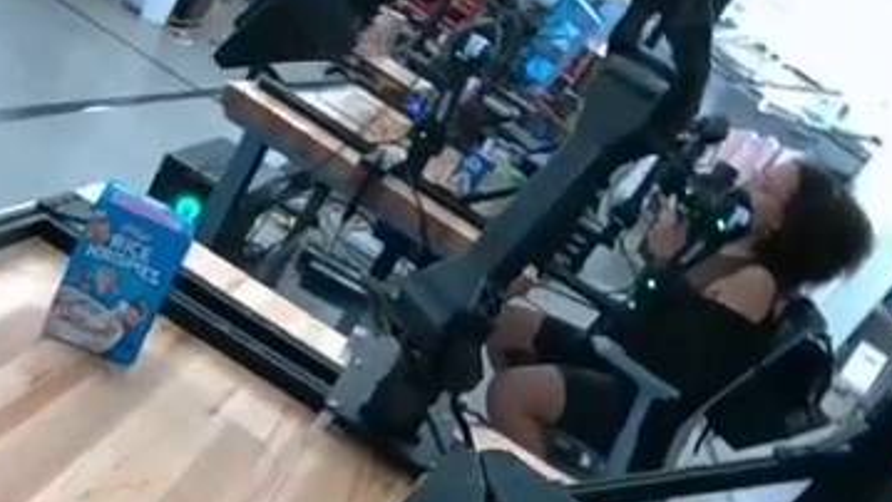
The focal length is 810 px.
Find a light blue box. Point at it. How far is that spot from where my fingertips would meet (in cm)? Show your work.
Where the fingertips would meet: at (487, 491), depth ≈ 11.0 cm
Light blue box: at (135, 244), depth ≈ 60.8 cm
Forward = object depth - fingertip depth = 60.8 - 11.0 = 49.8 cm
Right of the fingertips ≈ -21.9 cm
Down from the fingertips ≈ -9.9 cm
Straight-line distance = sqrt(forward^2 + right^2 + down^2) = sqrt(49.8^2 + (-21.9)^2 + (-9.9)^2) = 55.3 cm
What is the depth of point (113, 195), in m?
0.593
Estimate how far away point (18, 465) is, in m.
0.496
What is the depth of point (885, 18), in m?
4.504
